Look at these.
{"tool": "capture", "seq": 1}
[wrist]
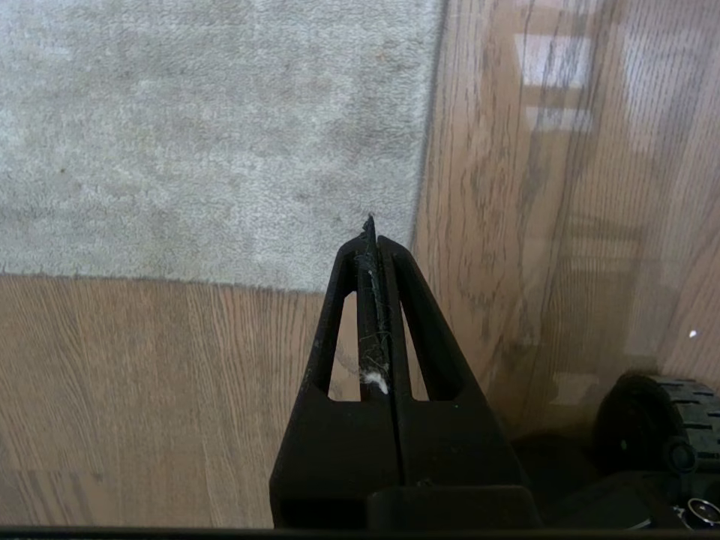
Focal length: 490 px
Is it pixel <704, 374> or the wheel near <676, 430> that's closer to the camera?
the wheel near <676, 430>

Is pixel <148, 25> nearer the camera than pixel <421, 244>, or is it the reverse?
pixel <148, 25>

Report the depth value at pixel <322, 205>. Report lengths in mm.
446 millimetres

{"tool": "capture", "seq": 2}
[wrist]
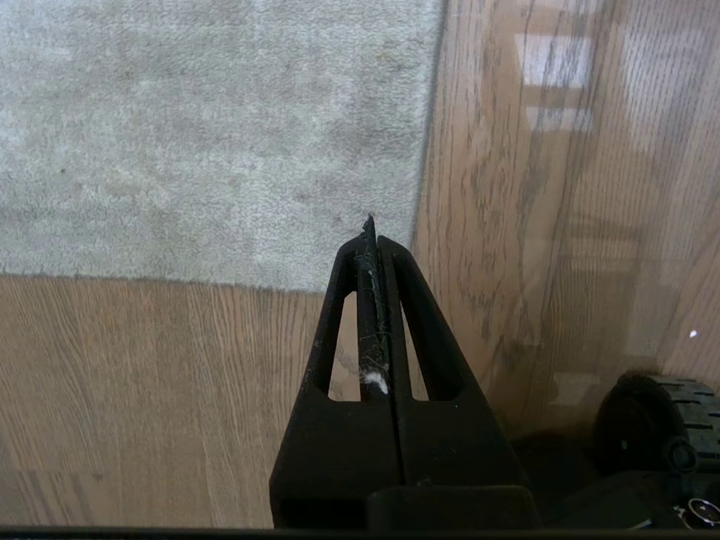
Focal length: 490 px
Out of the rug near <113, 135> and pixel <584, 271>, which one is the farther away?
pixel <584, 271>

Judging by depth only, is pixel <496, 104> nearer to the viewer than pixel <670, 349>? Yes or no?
yes

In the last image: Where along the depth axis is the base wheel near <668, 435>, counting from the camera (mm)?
459 millimetres

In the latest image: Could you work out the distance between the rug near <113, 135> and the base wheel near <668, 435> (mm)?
578 millimetres

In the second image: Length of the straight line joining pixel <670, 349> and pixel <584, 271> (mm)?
143 millimetres

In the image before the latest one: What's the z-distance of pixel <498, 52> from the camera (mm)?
422 millimetres

